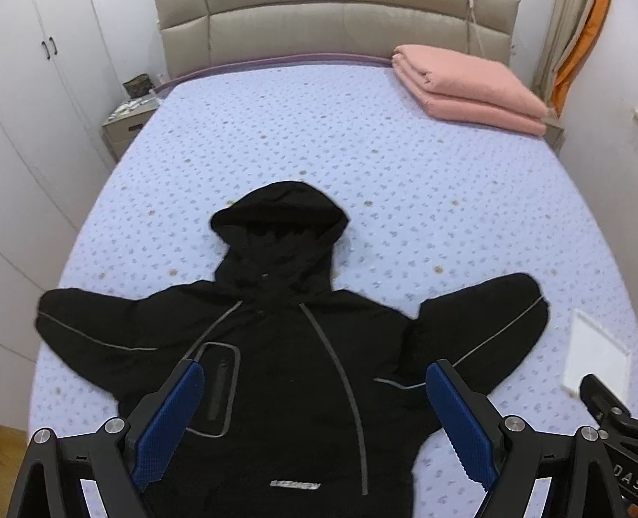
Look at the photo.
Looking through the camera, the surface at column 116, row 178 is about 0.85 meters away.
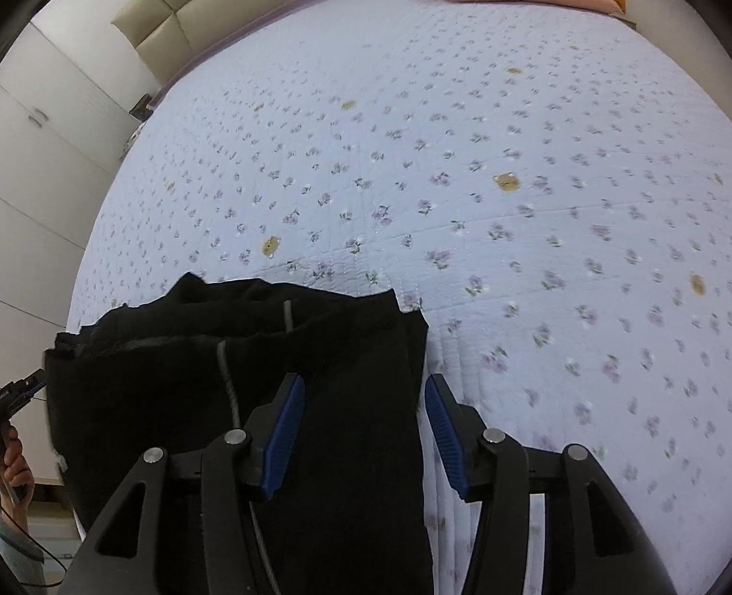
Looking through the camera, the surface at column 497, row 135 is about 0.25 meters away.
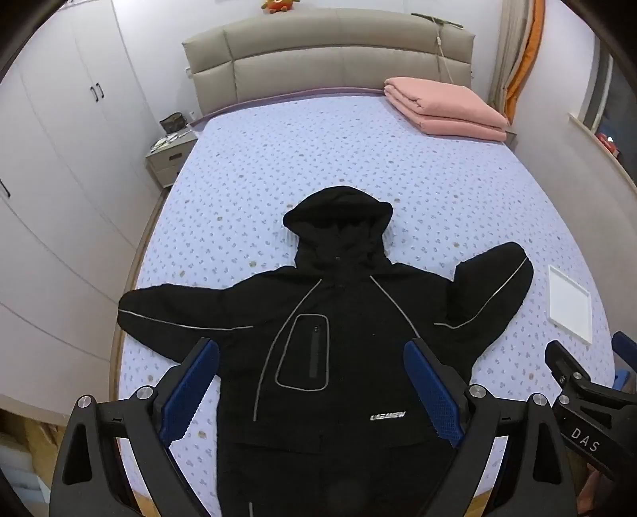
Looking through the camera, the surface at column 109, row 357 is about 1.07 meters away.
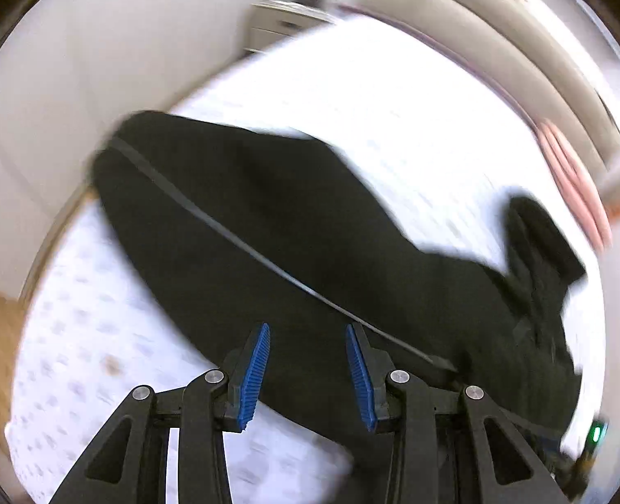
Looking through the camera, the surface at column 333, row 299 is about 0.22 meters away.
